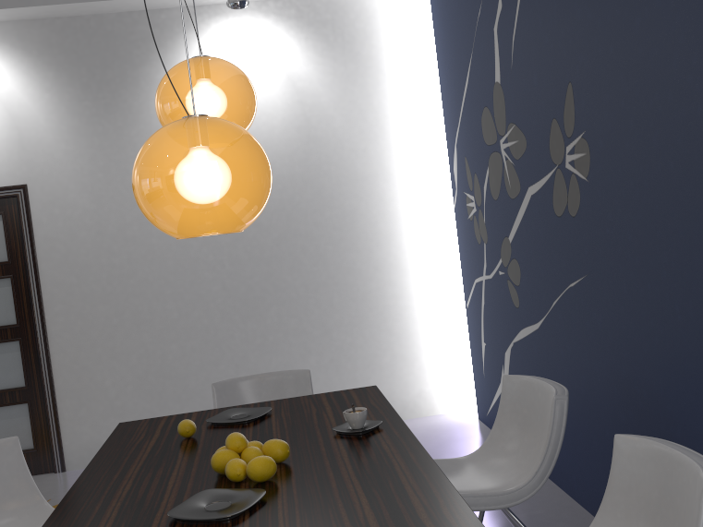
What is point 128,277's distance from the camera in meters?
5.91

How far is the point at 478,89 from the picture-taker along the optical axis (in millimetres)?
4855

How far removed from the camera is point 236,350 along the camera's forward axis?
6011 mm

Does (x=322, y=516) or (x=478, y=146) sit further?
(x=478, y=146)

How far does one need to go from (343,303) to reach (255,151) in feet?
13.4

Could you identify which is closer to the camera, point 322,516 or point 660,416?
point 322,516

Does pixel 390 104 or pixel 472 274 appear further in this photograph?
pixel 390 104

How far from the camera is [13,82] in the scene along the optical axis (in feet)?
18.9

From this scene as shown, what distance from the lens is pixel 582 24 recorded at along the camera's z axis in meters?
3.29

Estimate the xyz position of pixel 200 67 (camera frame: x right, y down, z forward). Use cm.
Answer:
(-51, -67, 279)

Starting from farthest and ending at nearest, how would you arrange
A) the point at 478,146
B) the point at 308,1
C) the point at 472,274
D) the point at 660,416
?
the point at 308,1 > the point at 472,274 > the point at 478,146 > the point at 660,416

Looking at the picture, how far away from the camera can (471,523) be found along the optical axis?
6.29 ft

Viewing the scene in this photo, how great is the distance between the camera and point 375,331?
6.12 meters

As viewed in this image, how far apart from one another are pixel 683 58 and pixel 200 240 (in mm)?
4037

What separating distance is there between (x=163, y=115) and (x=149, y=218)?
87 cm

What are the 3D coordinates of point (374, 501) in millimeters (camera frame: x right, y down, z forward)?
(61, 624, 2152)

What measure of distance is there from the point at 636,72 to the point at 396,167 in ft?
10.7

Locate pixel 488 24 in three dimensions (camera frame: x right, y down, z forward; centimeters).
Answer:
(76, -133, 452)

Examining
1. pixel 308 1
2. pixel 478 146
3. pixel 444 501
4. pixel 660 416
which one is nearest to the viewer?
pixel 444 501

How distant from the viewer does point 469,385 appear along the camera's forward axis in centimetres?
622

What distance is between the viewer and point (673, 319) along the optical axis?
2.85 meters

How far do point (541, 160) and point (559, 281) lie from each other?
1.94 feet

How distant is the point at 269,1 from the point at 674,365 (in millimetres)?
4195
